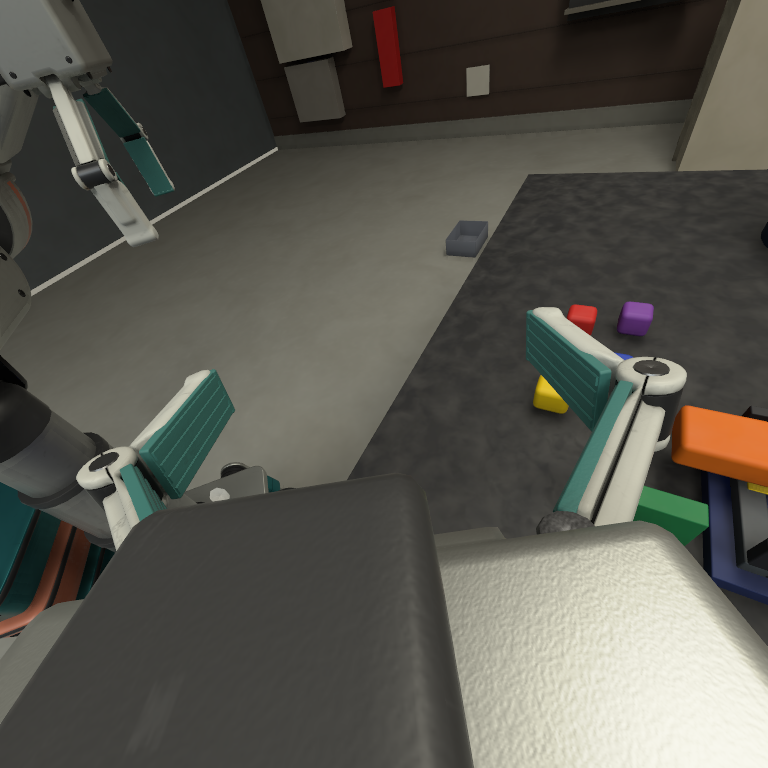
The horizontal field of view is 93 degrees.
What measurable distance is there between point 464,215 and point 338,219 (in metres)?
1.202

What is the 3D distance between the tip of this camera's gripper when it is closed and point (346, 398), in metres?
1.729

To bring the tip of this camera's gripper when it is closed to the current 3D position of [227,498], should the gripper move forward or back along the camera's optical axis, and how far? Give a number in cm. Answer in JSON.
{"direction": "back", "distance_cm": 13.1}

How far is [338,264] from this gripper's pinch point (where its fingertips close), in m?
2.880

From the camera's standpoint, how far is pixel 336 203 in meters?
3.756

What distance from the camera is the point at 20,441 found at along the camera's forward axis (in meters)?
0.528

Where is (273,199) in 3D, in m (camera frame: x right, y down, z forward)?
(-1.282, -2.141, 4.203)

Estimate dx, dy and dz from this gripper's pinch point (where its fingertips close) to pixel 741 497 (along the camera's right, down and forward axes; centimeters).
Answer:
(44.0, 14.8, 26.7)

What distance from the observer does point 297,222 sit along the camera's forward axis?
360.6 centimetres

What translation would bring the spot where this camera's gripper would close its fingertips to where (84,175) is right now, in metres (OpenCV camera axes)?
(-0.233, -0.156, 0.116)

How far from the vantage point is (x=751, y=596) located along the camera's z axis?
40.2 cm

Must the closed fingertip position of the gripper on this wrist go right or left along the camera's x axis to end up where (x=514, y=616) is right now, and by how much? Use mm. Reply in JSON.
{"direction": "right", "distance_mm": 21}

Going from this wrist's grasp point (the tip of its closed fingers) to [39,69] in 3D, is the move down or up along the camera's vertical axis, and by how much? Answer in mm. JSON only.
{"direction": "up", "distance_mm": 228}

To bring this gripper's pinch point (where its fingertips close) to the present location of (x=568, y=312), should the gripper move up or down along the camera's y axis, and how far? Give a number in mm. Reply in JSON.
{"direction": "up", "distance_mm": 130}

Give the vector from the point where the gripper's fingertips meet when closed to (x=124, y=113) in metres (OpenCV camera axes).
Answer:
(-0.268, -0.275, 0.210)

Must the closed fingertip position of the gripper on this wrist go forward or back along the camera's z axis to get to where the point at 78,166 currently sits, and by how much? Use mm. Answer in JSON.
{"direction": "forward", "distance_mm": 117}

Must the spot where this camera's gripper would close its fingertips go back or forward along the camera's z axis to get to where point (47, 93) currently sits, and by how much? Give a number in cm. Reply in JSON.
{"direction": "forward", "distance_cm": 11.6}

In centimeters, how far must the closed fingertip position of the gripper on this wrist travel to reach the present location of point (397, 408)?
51.7

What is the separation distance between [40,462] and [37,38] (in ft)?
1.798
